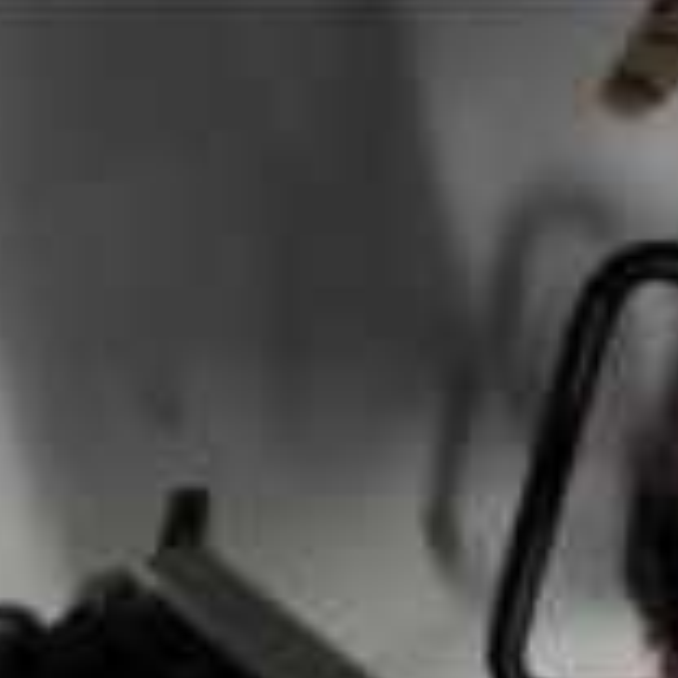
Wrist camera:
[INFO] farther of the spot at pixel 22,622 and the spot at pixel 94,387: The spot at pixel 94,387
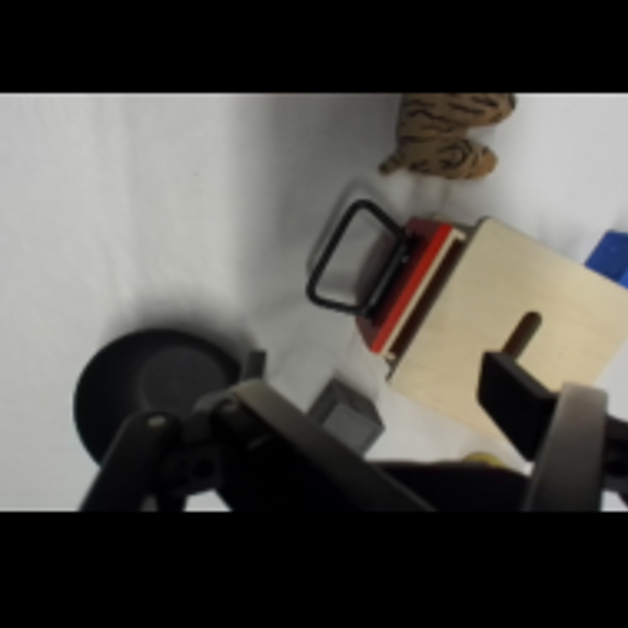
[INFO] farther of the spot at pixel 430,443 and the drawer at 413,284: The spot at pixel 430,443
